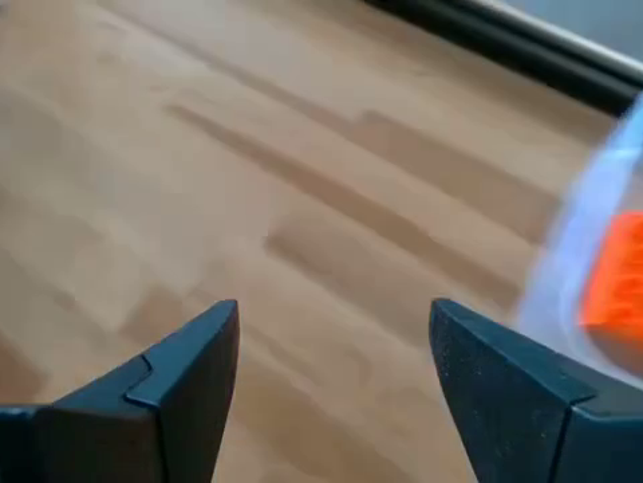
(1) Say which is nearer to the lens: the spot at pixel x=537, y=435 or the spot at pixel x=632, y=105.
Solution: the spot at pixel x=537, y=435
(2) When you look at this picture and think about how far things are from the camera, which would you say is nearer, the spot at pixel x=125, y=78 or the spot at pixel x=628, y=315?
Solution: the spot at pixel x=628, y=315
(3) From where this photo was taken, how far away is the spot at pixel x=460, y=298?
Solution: roughly 10.0 inches
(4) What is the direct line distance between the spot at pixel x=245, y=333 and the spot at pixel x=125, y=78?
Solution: roughly 7.9 inches
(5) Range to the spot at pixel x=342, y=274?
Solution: roughly 10.2 inches
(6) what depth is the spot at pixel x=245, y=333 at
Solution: roughly 9.9 inches
